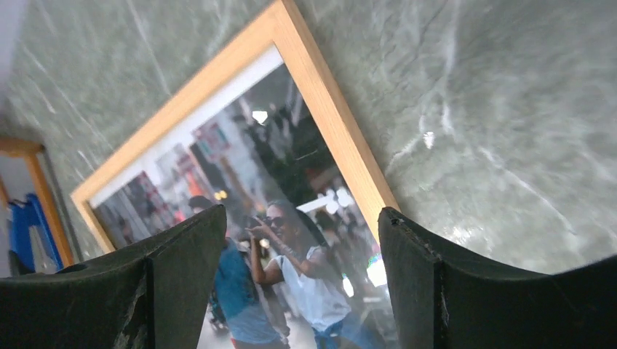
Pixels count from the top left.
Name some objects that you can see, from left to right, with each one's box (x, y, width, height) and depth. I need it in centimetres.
- wooden picture frame: [0, 137, 74, 131]; 46.4 cm
- wooden picture frame: [71, 0, 327, 253]; 21.6 cm

